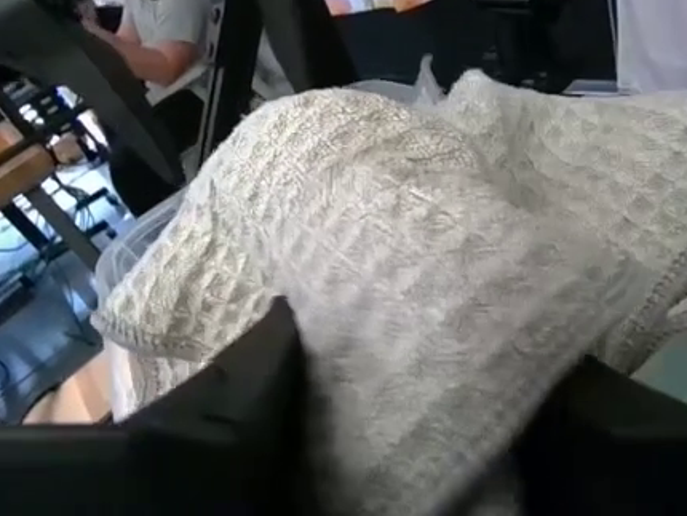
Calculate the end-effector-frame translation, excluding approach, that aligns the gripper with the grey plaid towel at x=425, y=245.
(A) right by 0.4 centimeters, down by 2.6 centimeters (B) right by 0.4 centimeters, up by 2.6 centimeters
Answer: B
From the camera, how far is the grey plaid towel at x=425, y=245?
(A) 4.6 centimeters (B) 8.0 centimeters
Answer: B
